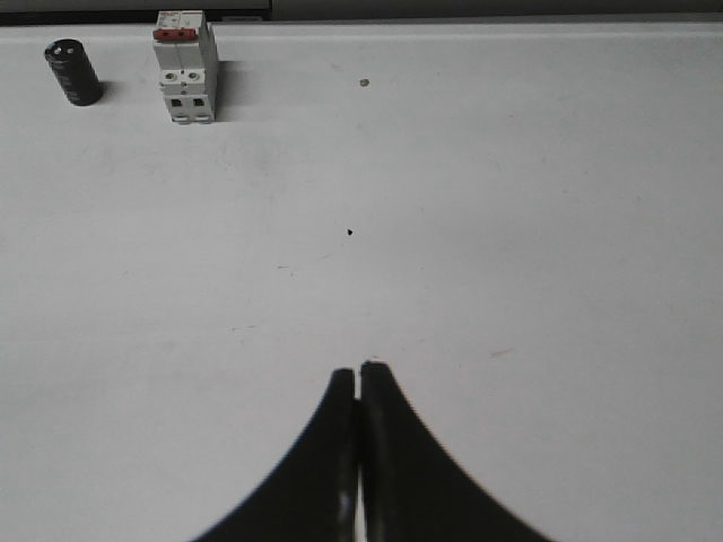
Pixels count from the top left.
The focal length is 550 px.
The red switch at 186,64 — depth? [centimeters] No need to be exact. About 44 centimeters
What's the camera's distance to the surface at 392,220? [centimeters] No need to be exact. About 42 centimeters
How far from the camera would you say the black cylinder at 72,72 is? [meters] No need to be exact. About 0.45 meters
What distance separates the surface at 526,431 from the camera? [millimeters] About 337 millimeters
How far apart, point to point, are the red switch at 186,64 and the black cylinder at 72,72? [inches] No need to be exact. About 4 inches
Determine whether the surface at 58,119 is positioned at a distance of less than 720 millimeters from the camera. Yes
